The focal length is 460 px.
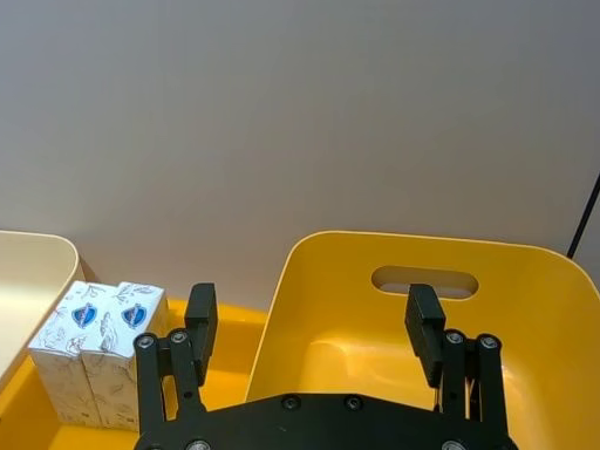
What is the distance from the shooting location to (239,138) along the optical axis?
0.318m

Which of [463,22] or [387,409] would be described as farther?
[463,22]

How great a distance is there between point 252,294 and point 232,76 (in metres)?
0.205

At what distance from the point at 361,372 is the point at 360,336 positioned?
0.030 meters

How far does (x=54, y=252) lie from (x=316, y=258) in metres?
0.252

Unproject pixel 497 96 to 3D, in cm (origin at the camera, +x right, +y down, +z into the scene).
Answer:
(11.5, -7.5, 26.8)

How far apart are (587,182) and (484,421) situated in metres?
0.220

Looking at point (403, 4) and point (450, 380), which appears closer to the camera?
point (450, 380)

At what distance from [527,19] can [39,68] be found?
0.310m

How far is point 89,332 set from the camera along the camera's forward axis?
30.0cm

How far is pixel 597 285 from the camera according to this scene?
1.120ft

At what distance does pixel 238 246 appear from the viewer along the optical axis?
15.15 inches

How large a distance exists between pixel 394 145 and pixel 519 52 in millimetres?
88

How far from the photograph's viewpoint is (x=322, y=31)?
26.1 centimetres

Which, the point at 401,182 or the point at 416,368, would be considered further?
the point at 416,368

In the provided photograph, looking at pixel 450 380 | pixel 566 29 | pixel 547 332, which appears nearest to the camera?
pixel 450 380

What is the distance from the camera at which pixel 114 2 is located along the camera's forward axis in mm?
272

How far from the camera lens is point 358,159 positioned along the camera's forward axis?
0.312m

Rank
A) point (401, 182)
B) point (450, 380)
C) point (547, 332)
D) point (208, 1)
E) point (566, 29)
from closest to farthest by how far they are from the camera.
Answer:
point (450, 380), point (566, 29), point (208, 1), point (401, 182), point (547, 332)

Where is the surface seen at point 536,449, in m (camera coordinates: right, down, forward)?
(0.167, 0.159, 0.336)

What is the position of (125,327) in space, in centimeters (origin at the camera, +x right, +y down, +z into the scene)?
(-11.5, 6.8, 30.3)

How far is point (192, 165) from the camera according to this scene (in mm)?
340

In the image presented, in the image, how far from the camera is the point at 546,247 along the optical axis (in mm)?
331
